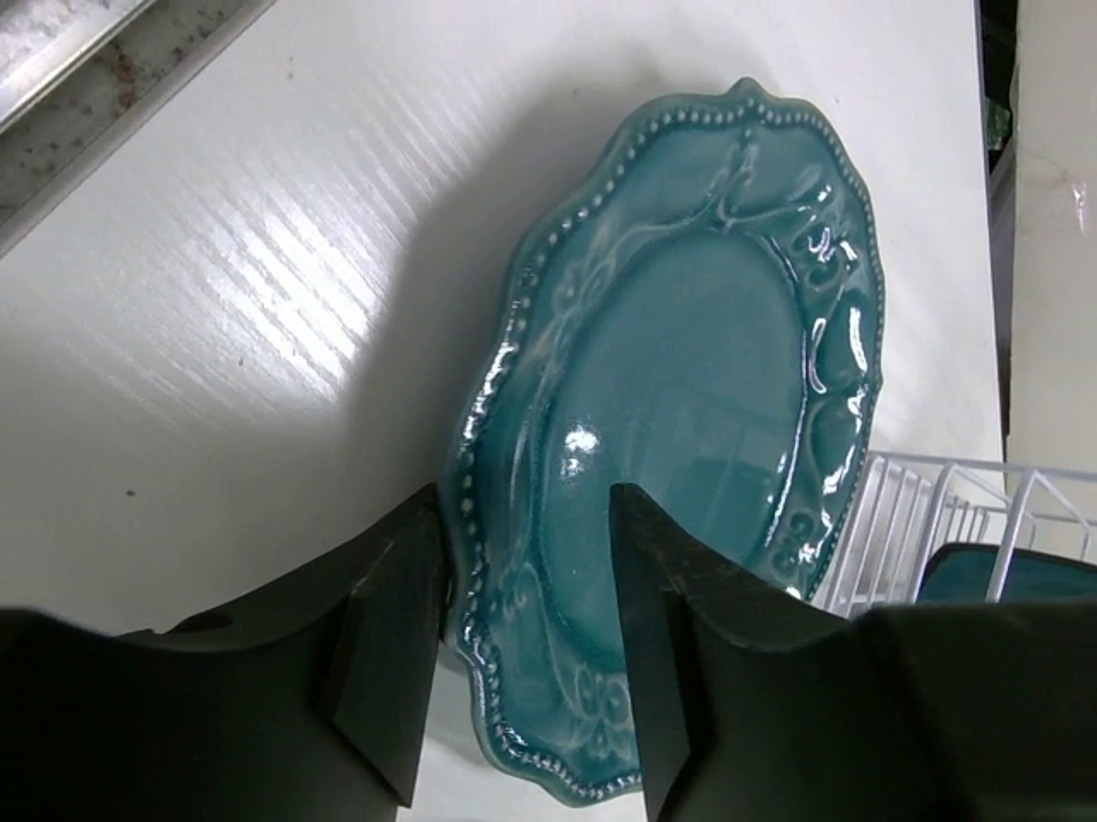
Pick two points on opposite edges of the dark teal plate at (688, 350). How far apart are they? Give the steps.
Actual span ~ 17.1 cm
Edges: (552, 790), (769, 99)
Span in pixels = sqrt((769 - 552)**2 + (790 - 99)**2) = 724 px
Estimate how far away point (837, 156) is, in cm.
18.1
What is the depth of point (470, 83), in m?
0.130
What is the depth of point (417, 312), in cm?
13.3
